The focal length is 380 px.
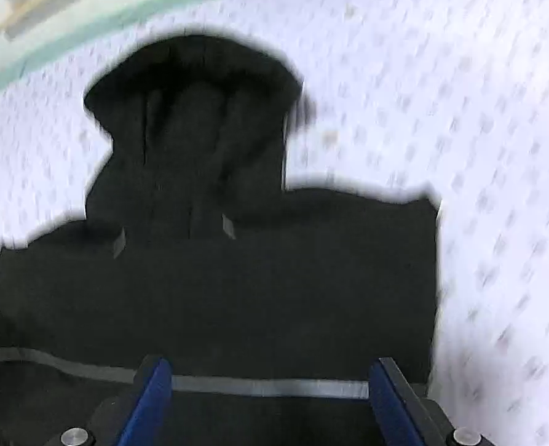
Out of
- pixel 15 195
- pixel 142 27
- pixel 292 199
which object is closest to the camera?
pixel 292 199

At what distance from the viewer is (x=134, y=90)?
0.430 meters

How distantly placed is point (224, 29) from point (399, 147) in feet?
1.259

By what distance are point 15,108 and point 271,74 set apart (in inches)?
25.07

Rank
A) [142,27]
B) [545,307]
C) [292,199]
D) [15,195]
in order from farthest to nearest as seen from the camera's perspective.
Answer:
[142,27] → [15,195] → [292,199] → [545,307]

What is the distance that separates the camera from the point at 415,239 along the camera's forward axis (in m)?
0.290

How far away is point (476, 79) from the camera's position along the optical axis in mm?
388

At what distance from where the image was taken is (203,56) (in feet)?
1.318

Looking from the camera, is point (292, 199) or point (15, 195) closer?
point (292, 199)

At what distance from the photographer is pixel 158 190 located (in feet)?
1.226

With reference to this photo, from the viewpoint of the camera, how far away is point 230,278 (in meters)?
0.310

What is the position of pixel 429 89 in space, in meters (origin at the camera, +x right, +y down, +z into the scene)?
(0.179, -0.160, 0.397)

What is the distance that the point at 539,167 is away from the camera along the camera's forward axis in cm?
30.6

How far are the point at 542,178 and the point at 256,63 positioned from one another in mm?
316

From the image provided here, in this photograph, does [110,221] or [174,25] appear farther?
[174,25]

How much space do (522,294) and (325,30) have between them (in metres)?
0.443

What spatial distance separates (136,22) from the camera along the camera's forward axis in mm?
656

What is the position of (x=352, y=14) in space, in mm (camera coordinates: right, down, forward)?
(119, -326, 514)

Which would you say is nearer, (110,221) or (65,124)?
(110,221)

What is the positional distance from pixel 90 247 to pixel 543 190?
1.508 feet

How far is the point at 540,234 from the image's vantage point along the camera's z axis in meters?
0.273

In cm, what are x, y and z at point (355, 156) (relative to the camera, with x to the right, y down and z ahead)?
(8.2, -6.8, 37.5)

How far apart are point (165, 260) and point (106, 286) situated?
0.065 metres
